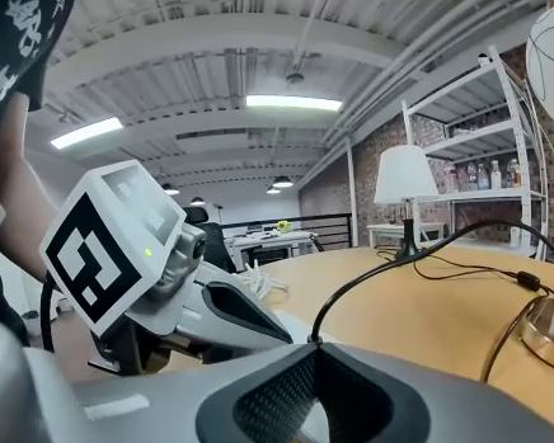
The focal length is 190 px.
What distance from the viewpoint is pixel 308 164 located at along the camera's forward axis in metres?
4.965

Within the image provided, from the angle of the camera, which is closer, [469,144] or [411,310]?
[411,310]

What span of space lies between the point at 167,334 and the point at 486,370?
0.839 ft

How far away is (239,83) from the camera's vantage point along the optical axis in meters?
2.289

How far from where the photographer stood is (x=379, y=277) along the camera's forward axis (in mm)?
386

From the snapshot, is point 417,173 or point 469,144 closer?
point 417,173

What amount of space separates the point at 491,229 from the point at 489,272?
1.474 meters

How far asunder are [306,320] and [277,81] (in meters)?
2.844

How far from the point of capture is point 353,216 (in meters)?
3.302

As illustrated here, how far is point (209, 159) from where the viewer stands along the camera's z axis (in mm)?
4178

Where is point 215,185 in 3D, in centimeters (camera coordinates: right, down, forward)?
(-159.6, -92.4, 505.2)

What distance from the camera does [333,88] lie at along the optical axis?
94.57 inches

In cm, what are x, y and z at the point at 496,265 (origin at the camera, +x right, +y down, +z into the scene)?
(55.5, 9.5, 27.9)

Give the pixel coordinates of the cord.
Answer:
(338, 293)

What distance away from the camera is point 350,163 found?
10.483ft

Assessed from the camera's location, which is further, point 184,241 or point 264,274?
point 264,274

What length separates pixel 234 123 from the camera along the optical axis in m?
2.865

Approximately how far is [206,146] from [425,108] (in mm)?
3293
